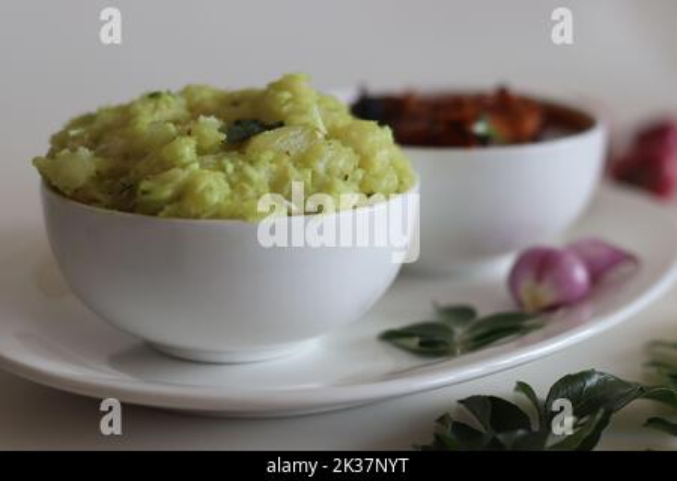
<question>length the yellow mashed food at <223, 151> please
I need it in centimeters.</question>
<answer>11.0 centimeters</answer>
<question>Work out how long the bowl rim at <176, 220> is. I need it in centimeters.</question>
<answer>11.5 centimeters</answer>
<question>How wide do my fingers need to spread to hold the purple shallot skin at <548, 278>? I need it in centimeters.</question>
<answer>3.0 centimeters</answer>
